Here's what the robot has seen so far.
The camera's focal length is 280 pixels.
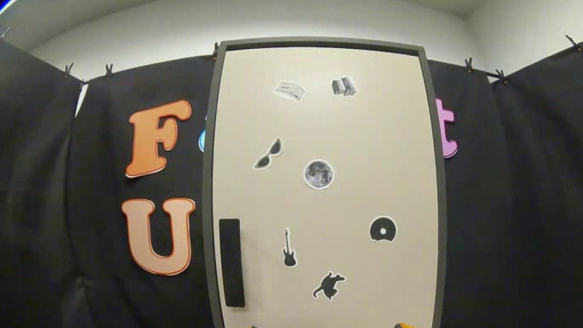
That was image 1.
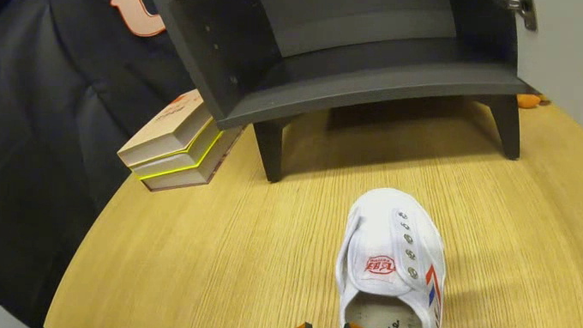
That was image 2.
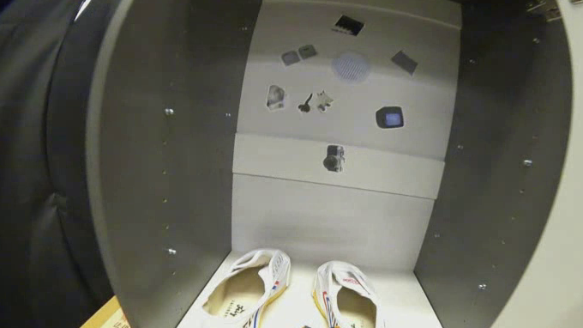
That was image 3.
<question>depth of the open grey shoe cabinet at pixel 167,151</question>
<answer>~27.2 cm</answer>
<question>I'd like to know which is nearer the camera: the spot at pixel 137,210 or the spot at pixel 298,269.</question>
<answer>the spot at pixel 137,210</answer>
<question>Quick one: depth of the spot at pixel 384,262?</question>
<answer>~46.8 cm</answer>
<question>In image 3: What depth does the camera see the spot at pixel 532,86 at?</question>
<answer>~19.6 cm</answer>
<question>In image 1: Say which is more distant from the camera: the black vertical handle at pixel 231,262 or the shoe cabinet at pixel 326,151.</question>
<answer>the shoe cabinet</answer>
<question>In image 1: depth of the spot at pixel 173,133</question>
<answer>~100.3 cm</answer>
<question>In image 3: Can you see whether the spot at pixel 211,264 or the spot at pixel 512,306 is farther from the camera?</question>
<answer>the spot at pixel 211,264</answer>
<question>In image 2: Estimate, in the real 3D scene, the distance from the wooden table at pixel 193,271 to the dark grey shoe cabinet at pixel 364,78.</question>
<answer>~32.8 cm</answer>
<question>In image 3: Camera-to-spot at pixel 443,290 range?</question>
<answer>~31.8 cm</answer>
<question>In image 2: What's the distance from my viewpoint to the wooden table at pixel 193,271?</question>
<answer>~30.4 cm</answer>
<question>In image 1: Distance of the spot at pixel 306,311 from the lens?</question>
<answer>~37.0 cm</answer>
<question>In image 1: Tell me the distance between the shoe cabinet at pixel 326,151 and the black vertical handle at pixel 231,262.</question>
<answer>~23.2 cm</answer>
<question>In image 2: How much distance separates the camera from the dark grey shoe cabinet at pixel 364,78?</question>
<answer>~30.1 cm</answer>
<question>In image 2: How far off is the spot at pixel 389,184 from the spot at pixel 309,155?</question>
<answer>~14.6 cm</answer>
